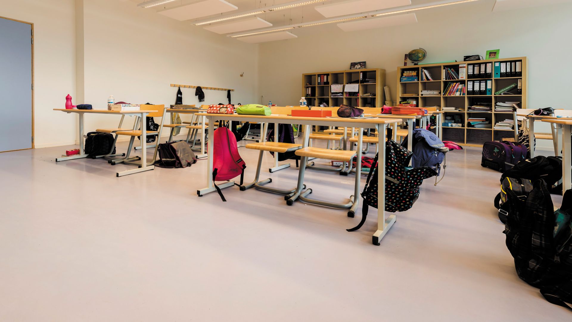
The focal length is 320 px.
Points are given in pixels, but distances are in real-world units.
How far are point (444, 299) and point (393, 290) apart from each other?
0.63 feet

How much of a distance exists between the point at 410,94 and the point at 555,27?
2.74 meters

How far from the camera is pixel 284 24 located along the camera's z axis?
860 cm

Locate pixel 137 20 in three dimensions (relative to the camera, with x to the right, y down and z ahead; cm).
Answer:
(-313, -295, 680)

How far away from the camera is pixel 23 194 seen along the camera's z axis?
2.69 meters

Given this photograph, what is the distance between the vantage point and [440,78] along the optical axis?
23.4 feet

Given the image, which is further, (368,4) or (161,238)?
(368,4)

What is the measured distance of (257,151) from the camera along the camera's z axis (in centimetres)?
542

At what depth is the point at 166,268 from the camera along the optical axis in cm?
153

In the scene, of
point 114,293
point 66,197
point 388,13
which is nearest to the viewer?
point 114,293

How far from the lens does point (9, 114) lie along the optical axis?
16.7 feet

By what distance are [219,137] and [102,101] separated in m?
4.59

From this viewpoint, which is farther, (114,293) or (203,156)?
(203,156)

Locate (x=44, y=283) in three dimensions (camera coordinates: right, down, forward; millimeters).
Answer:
(-1030, 523, 1380)

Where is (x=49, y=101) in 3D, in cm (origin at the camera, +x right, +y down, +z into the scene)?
(-412, -104, 563)

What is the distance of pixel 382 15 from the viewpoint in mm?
6473

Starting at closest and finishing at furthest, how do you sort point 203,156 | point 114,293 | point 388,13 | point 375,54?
point 114,293
point 203,156
point 388,13
point 375,54

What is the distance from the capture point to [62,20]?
225 inches

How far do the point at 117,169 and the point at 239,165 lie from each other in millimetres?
1868

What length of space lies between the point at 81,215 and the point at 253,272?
4.79ft

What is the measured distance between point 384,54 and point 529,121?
503 cm

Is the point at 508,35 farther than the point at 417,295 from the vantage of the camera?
Yes

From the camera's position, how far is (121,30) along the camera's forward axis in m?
6.50
